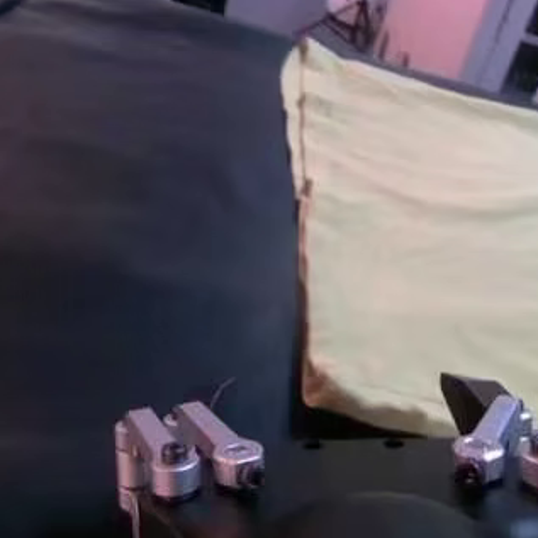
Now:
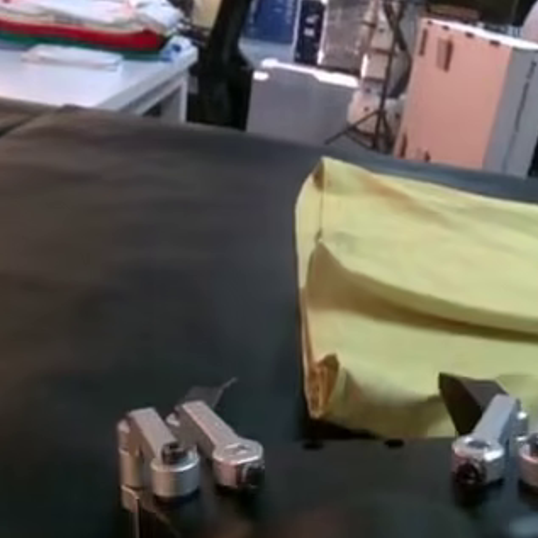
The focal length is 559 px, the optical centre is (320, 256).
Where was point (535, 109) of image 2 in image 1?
[517, 23]
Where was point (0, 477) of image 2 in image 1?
[98, 288]
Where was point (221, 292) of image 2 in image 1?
[239, 170]
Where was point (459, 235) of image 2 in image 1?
[434, 140]
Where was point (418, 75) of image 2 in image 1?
out of view
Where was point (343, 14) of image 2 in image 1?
out of view
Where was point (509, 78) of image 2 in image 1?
out of view
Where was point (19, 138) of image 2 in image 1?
[37, 8]
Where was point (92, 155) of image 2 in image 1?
[109, 33]
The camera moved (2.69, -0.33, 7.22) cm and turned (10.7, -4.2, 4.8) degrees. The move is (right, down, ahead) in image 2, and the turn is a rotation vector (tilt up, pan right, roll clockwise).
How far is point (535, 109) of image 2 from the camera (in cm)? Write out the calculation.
Same point in image 1: (517, 23)
Lens distortion: small
With the camera's turn undone = (517, 23) rotated by (-10.7, 4.2, -4.8) degrees = (535, 117)
Parallax in y = 117 - 109 = 8 px, too small to triangulate
Depth: about 118.5 cm
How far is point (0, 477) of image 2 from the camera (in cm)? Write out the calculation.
Same point in image 1: (98, 288)
Lens distortion: small
With the camera's turn undone = (98, 288) rotated by (-10.7, 4.2, -4.8) degrees = (146, 410)
Parallax in x = 146 - 0 = 146 px
Pixels from centre = 146 - 320 = -174 px
Depth = (focal length * move right - pixels from centre * move ahead) / parallax = (559 * 2.69 - (-174) * 7.22) / 146 = (1503.71 - (-1256.28)) / 146 = 2759.99 / 146 = 18.9 cm
